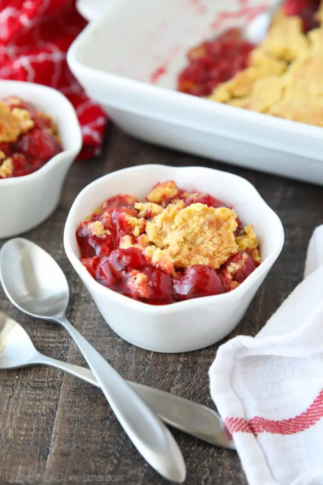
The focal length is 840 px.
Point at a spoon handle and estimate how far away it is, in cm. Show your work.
Position in the image: (164, 406)
Edge pixels: (38, 354), (233, 443)
Apparent size = √((233 - 38)² + (443 - 354)²) = 214 px
True size ≈ 10.2 cm
Distance from the camera = focal length · true size / apparent size = 840 · 10.2 / 214 = 40.0 cm
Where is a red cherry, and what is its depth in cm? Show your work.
Position in the image: (197, 282)
Edge pixels: (173, 287), (220, 279)
Apparent size = √((220 - 173)² + (287 - 279)²) = 48 px
True size ≈ 2.3 cm
Distance from the camera = focal length · true size / apparent size = 840 · 2.3 / 48 = 40.2 cm
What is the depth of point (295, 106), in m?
0.512
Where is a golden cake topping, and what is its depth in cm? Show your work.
Position in the image: (195, 233)
Edge pixels: (146, 230), (233, 238)
Apparent size = √((233 - 146)² + (238 - 230)²) = 87 px
True size ≈ 4.5 cm
Distance from the camera = focal length · true size / apparent size = 840 · 4.5 / 87 = 43.4 cm
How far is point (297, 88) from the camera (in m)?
0.532
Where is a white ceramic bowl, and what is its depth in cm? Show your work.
Position in the image: (189, 312)
Edge pixels: (151, 349), (203, 168)
Apparent size = √((203 - 151)² + (349 - 168)²) = 188 px
True size ≈ 9.7 cm
Distance from the camera = focal length · true size / apparent size = 840 · 9.7 / 188 = 43.3 cm
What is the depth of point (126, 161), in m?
0.561
